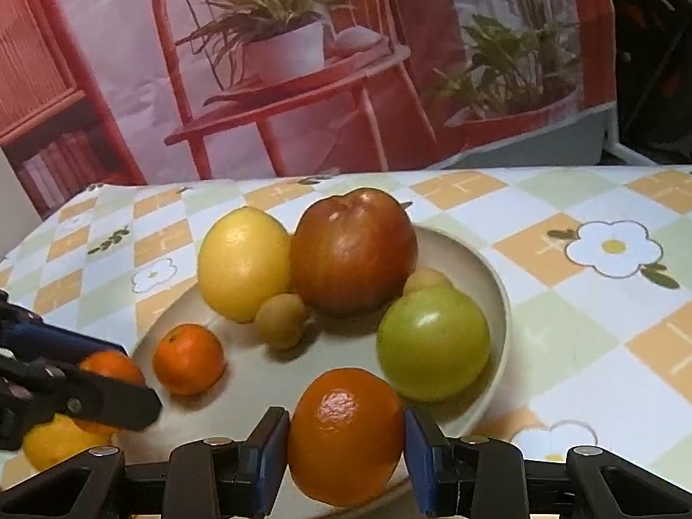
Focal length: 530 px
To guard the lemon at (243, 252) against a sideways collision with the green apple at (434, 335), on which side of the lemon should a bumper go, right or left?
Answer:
right
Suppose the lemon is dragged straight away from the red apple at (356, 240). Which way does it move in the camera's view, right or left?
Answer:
left
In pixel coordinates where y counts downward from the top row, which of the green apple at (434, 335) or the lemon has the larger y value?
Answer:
the green apple
